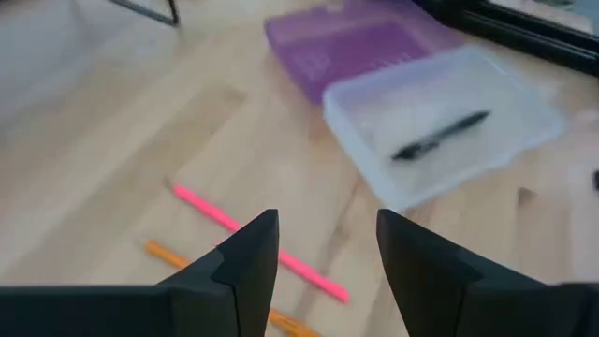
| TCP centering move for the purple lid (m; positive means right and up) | [0.035, 0.079] |
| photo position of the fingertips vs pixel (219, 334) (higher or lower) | higher |
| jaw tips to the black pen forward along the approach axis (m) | 0.180 |
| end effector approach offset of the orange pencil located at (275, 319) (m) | 0.059 |
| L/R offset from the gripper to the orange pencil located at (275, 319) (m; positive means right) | -0.028 |
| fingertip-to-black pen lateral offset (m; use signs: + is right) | 0.092 |
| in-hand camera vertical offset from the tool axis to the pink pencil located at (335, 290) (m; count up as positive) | -0.098 |
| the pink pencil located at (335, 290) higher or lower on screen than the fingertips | lower |
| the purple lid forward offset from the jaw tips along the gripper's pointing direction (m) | 0.321 |
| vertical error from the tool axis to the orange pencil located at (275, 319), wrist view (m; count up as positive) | -0.107 |
